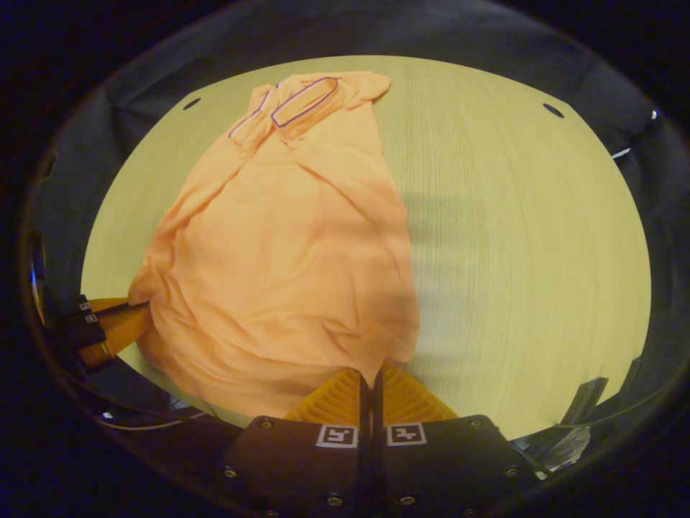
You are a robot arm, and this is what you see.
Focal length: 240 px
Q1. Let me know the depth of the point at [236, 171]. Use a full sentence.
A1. In camera coordinates, the point at [236, 171] has a depth of 211 millimetres.

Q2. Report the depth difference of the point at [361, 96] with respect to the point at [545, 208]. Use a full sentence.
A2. From the camera, the point at [361, 96] is more distant than the point at [545, 208] by 66 millimetres.

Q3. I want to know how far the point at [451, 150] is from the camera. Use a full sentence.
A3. From the viewpoint of this photo, the point at [451, 150] is 198 millimetres away.

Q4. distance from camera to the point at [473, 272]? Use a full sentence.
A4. The image puts the point at [473, 272] at a depth of 161 millimetres.

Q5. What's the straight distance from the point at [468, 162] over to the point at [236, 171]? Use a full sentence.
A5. The direct distance between the point at [468, 162] and the point at [236, 171] works out to 241 millimetres.

